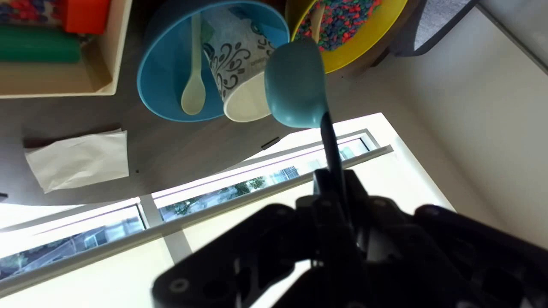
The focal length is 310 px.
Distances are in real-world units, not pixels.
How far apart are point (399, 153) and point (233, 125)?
1327 mm

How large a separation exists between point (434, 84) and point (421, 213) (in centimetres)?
183.8

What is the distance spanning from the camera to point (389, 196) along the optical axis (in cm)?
154.6

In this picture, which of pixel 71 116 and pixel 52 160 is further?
pixel 52 160

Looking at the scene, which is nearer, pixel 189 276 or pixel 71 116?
pixel 189 276

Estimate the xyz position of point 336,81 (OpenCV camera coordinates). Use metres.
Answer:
(0.125, -0.155, 0.654)

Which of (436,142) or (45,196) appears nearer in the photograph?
(45,196)

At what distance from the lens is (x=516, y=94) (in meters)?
1.452

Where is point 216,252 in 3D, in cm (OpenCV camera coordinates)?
(-1.8, 3.0, 9.7)

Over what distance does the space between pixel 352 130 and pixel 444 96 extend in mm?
526

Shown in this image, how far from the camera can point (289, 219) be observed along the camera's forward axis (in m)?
0.116

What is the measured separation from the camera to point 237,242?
0.330 feet

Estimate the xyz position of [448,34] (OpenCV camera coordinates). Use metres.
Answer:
(0.879, -0.619, 1.602)

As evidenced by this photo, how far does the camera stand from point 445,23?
140.9cm

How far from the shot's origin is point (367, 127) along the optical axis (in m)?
1.794

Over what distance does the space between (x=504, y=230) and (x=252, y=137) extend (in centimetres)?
160.9

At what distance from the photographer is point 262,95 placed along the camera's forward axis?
0.328 m

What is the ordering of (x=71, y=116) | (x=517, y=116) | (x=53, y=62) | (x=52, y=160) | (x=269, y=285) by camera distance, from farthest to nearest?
1. (x=517, y=116)
2. (x=52, y=160)
3. (x=71, y=116)
4. (x=53, y=62)
5. (x=269, y=285)

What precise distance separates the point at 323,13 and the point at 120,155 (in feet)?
1.196

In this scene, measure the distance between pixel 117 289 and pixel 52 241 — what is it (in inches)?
11.33

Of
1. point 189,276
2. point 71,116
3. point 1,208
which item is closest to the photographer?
point 189,276

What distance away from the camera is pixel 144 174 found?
601 millimetres

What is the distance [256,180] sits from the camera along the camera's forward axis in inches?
53.35
